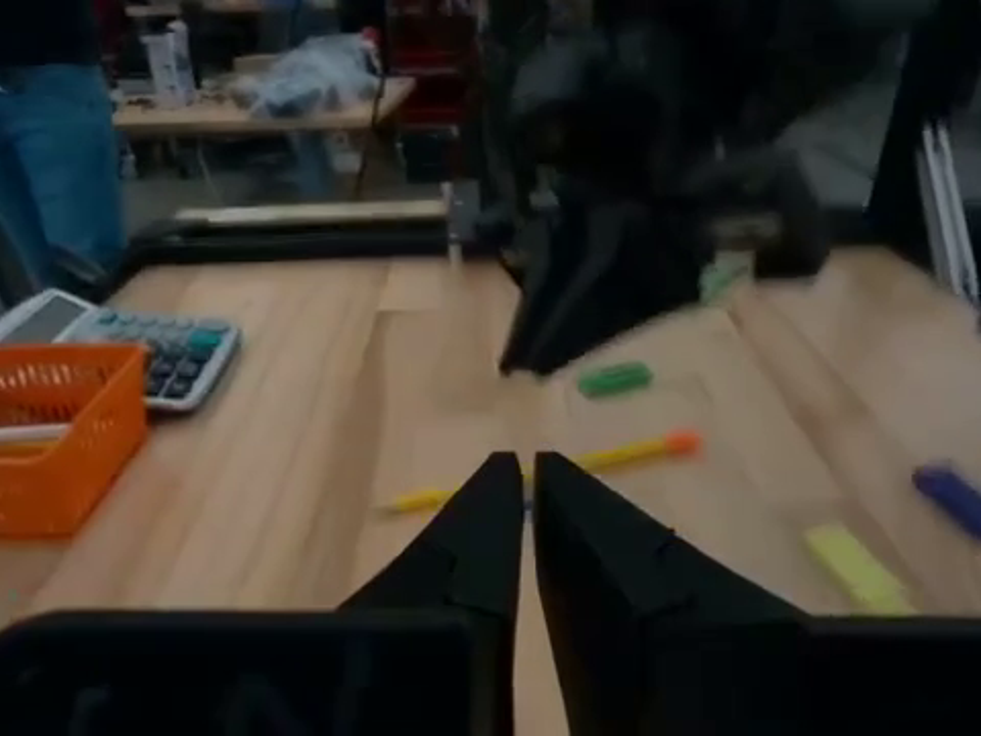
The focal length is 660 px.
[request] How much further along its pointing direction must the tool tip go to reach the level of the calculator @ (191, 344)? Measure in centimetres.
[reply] 35.3 centimetres.
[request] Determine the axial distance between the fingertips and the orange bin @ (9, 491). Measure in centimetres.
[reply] 17.3 centimetres.
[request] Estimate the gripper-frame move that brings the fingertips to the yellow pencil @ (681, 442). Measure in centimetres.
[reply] Right: 10.7 centimetres, down: 11.0 centimetres and forward: 24.4 centimetres.
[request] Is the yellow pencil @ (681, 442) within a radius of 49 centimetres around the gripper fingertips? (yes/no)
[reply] Yes.
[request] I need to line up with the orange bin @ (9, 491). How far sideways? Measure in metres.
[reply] Left: 0.229 metres.
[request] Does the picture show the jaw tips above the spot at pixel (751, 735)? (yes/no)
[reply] Yes.
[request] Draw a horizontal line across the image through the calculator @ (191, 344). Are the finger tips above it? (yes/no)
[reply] No.
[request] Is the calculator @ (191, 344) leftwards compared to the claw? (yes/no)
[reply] Yes.
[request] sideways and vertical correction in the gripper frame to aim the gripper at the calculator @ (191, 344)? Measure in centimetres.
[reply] Left: 21.4 centimetres and down: 8.6 centimetres.
